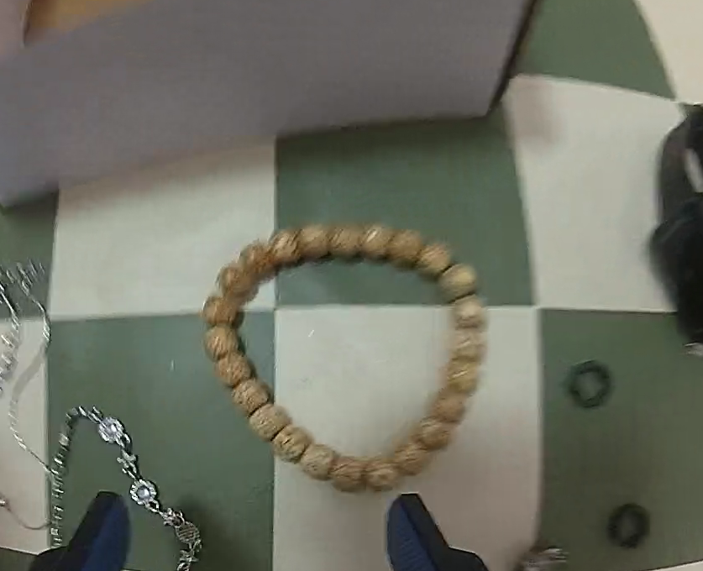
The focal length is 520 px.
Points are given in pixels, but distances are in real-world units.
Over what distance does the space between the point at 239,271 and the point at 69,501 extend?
88 millimetres

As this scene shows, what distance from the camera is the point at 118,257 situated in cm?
14.8

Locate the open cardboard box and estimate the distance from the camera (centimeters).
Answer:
(211, 27), 10.2 centimeters

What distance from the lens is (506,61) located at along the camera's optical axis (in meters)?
0.128

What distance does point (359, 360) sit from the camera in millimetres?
139

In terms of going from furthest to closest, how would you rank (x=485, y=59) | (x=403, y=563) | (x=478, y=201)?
1. (x=478, y=201)
2. (x=485, y=59)
3. (x=403, y=563)

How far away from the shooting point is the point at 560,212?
148mm

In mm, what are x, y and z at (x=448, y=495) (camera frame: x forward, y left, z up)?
(130, -28, -55)

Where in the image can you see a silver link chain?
(135, 497)

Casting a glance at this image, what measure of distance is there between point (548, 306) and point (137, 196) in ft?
0.419

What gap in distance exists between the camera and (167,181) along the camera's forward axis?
6.02 inches

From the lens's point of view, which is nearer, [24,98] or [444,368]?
[24,98]

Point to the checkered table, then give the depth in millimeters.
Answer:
(396, 203), 149 millimeters

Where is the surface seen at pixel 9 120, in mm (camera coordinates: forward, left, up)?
(112, 87, 49)

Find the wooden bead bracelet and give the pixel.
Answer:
(345, 354)

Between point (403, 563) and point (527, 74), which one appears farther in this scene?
point (527, 74)

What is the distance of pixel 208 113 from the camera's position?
13.6 centimetres

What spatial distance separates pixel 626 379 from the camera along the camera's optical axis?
13.6cm

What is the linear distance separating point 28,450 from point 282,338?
90mm

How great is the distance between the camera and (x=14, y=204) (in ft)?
0.506

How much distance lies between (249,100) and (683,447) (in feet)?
0.530
